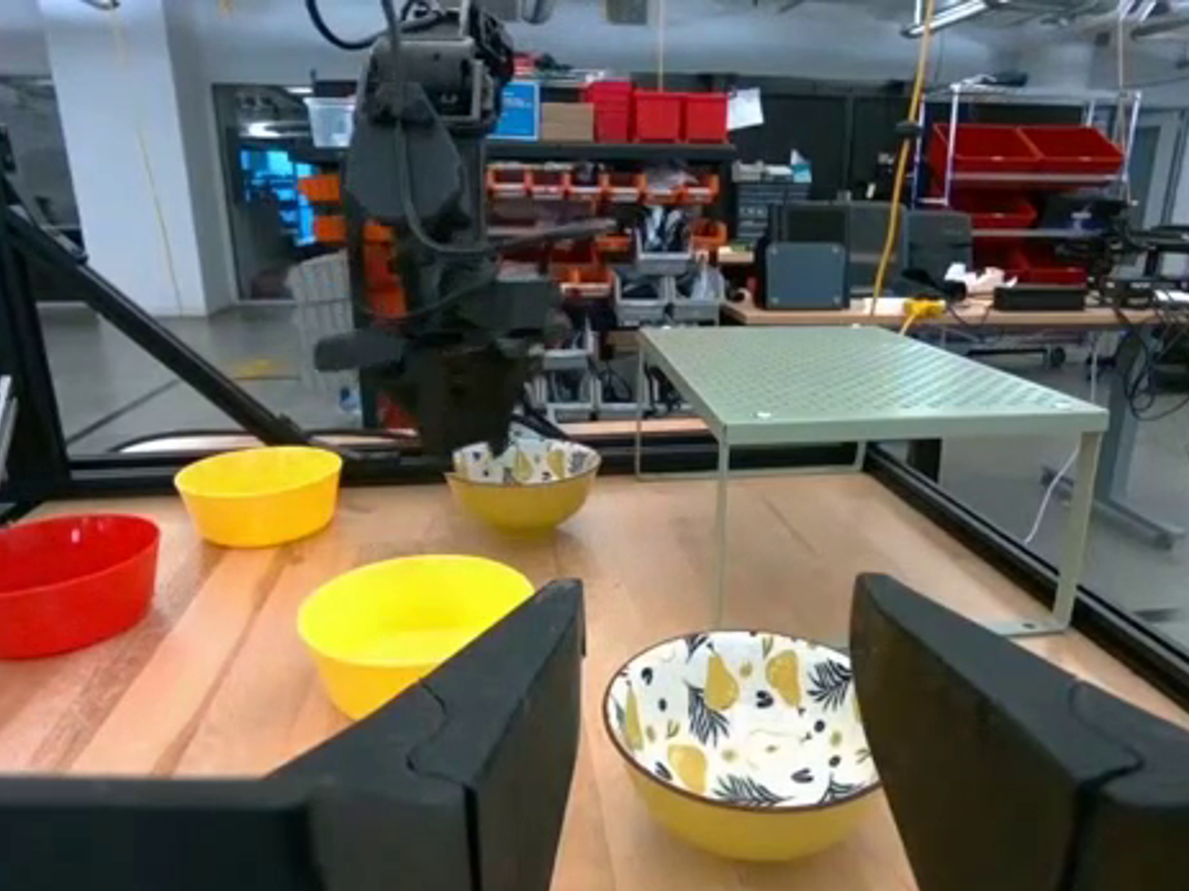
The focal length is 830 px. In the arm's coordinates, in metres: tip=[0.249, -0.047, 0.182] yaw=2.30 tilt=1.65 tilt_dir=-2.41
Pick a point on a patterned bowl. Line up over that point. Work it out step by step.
Patterned bowl: at (743, 733)
Where the gripper would land: below the image
Offset right in the image ≈ 0.041 m
Offset up in the image ≈ 0.223 m
Image right, in the arm's axes = (cos(yaw), sin(yaw)) = (cos(2.30), sin(2.30)) = (-0.666, 0.746)
Image up, in the arm's axes = (-sin(yaw), cos(yaw)) = (-0.746, -0.666)
Move = offset right × image right + offset up × image up = 0.041 × (-0.666, 0.746) + 0.223 × (-0.746, -0.666) = (-0.194, -0.118) m
Target = tip + move = (0.249, -0.047) + (-0.194, -0.118) = (0.055, -0.165) m
Length of the move = √((-0.194)² + (-0.118)²) = 0.227 m
Lined up before moving (within 0.02 m)? 0.227 ≥ 0.02, so no
